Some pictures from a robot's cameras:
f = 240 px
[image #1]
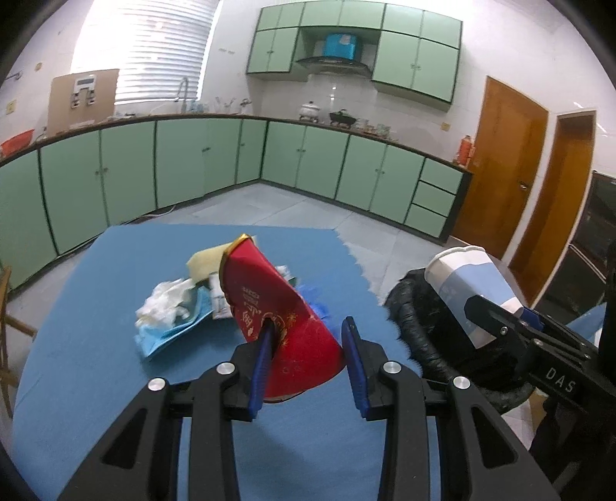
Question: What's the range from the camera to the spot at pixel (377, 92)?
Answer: 2.01 meters

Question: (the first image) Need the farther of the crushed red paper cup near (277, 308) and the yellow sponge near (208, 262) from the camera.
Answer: the yellow sponge

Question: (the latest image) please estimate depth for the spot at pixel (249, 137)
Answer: 2.08 meters

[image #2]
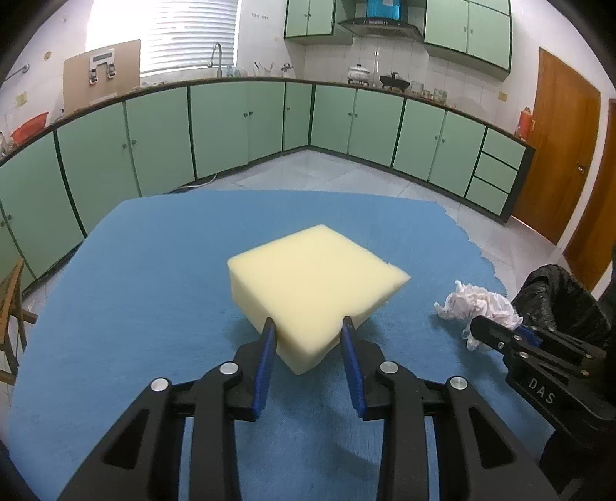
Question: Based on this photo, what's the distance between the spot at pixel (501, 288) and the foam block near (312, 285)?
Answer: 0.25 meters

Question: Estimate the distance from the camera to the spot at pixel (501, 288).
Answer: 0.22 meters

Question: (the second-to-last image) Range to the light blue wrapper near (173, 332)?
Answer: 0.22 meters

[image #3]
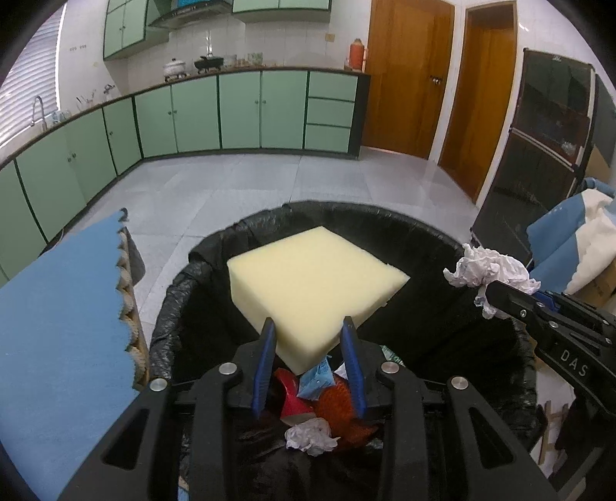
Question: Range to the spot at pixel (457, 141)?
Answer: 1.81 meters

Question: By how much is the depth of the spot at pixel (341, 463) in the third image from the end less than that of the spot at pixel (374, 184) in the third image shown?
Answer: 1.36 meters

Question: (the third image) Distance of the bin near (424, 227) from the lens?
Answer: 0.26 meters

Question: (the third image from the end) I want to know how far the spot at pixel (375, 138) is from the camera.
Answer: 1.85 meters

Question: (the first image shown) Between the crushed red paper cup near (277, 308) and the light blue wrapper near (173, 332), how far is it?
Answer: 0.18 meters

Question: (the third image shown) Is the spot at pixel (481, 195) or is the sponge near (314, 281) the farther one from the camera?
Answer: the spot at pixel (481, 195)

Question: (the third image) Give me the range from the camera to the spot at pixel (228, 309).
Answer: 0.21 meters

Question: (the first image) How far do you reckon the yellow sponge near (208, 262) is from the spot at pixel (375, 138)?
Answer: 2.06 meters

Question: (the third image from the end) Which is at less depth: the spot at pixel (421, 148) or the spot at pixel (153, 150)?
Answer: the spot at pixel (153, 150)

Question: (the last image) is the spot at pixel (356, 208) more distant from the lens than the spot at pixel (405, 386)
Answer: yep

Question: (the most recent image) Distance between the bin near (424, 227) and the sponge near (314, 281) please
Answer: 0.19 meters

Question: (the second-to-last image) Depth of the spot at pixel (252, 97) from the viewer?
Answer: 1.43 meters

